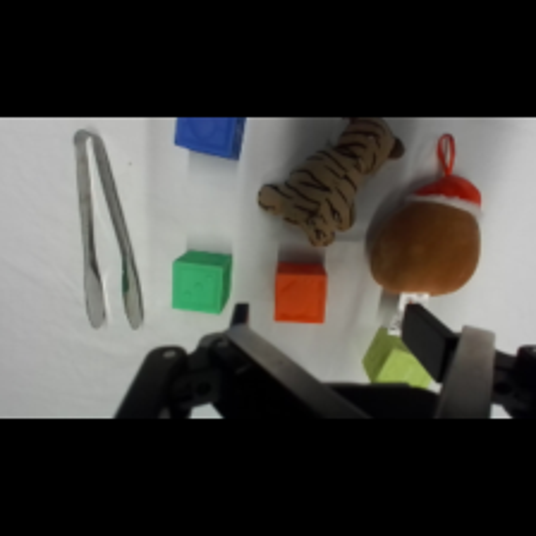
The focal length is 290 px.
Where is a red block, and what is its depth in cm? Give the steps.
Location: (300, 293)
Opposite edges: (276, 293), (326, 293)
Span in pixels = 326 − 276 = 50 px
Physical span ≈ 5.3 cm
Distance = focal length × physical span / span in pixels = 290 × 5.3 / 50 = 30.7 cm
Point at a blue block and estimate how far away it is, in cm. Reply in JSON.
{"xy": [211, 135], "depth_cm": 27.5}
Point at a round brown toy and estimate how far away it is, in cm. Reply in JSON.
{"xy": [424, 240], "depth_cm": 27.5}
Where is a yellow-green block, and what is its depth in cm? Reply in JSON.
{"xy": [396, 360], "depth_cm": 32.8}
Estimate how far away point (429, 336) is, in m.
0.13
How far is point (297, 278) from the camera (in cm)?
30.5
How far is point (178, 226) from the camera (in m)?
0.35
